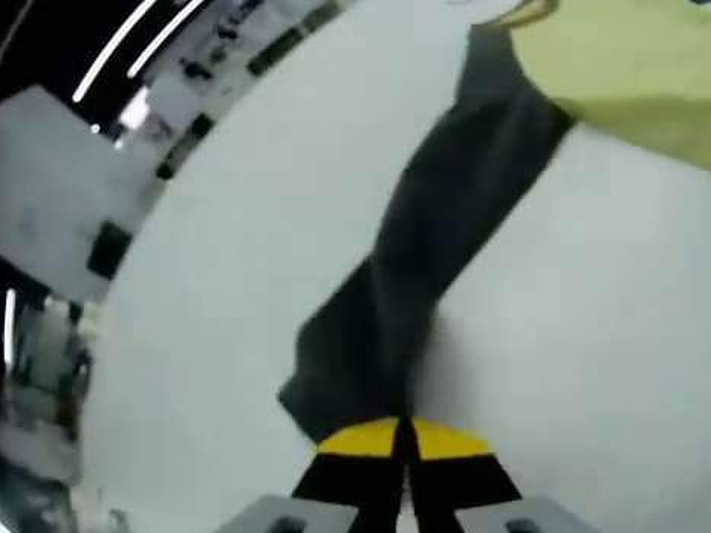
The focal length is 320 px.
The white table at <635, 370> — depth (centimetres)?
approximately 9.4 cm

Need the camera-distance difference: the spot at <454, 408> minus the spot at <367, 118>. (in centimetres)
approximately -17.1 cm

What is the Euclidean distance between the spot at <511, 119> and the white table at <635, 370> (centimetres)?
approximately 17.7 cm

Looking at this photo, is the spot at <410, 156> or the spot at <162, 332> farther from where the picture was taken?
the spot at <162, 332>

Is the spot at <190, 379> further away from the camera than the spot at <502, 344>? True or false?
true

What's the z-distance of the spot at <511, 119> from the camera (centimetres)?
approximately 19.1 cm

